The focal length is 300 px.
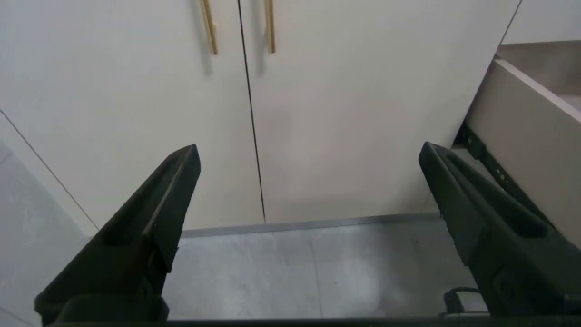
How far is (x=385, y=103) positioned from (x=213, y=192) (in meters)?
0.389

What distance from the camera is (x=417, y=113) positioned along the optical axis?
0.551 meters

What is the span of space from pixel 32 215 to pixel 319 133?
56.4cm

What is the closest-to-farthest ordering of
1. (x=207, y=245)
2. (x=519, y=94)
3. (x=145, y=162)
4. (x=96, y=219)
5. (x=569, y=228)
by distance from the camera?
(x=569, y=228)
(x=519, y=94)
(x=145, y=162)
(x=96, y=219)
(x=207, y=245)

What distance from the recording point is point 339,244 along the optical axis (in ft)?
2.671

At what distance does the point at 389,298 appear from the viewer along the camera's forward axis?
0.713 meters

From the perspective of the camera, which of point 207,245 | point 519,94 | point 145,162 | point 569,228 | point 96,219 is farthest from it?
point 207,245

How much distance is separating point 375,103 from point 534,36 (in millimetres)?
265

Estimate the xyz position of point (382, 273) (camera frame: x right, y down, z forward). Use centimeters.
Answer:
(24.1, 27.5, 75.5)

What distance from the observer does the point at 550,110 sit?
1.372ft

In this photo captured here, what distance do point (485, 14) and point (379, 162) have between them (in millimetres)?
307

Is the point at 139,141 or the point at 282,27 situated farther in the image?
the point at 139,141

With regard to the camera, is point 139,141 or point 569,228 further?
point 139,141

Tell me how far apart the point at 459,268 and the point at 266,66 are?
2.350ft

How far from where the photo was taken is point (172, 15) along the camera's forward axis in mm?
392

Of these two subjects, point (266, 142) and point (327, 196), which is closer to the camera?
point (266, 142)

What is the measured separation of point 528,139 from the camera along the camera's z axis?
17.94 inches

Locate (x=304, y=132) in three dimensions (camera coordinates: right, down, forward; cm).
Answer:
(3.0, -6.3, 55.2)

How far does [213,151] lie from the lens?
0.561 m

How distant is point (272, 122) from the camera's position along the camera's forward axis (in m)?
0.530

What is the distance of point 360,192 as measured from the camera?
69.3 cm

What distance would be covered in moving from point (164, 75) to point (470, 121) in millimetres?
566

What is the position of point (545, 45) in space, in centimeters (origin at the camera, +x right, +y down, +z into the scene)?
(47.6, -22.3, 54.3)
